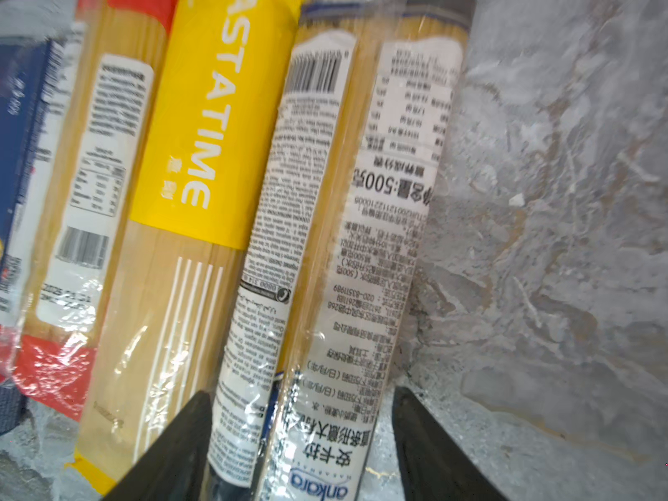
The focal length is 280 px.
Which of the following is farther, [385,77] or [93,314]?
[93,314]

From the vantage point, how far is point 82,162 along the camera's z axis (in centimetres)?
15.6

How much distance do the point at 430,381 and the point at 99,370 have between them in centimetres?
18.1

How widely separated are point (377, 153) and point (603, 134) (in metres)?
0.10

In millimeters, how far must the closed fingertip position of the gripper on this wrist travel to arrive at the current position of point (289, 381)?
37

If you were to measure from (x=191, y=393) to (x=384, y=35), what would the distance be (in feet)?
0.63

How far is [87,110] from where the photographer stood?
0.516 ft

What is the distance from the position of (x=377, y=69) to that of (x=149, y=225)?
139 millimetres

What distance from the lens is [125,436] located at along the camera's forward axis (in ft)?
0.45

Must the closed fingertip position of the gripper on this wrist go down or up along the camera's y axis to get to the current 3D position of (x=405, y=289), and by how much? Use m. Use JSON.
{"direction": "up", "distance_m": 0.032}

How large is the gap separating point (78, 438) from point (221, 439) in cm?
9.5

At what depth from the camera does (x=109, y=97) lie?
0.16 meters

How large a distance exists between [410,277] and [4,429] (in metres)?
0.30

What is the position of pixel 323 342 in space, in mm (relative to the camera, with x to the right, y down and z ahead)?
(-6, 39, 128)

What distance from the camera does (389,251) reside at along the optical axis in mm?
130

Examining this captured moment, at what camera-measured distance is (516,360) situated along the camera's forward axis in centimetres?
13.9

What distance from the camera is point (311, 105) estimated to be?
13.8cm

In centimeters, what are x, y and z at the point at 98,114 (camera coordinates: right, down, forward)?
(-14.9, -8.0, 15.7)

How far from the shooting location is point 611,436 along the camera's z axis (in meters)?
0.13

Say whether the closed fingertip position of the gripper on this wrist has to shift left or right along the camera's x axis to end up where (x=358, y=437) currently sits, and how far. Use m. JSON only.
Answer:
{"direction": "right", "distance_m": 0.023}

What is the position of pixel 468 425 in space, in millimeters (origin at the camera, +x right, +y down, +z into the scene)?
(62, 76, 141)

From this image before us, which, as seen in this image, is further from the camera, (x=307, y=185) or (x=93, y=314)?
(x=93, y=314)

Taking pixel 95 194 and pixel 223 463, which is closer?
pixel 223 463

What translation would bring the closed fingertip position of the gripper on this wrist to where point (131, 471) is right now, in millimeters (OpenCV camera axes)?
(-31, -3, -37)

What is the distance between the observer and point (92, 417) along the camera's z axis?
0.472ft
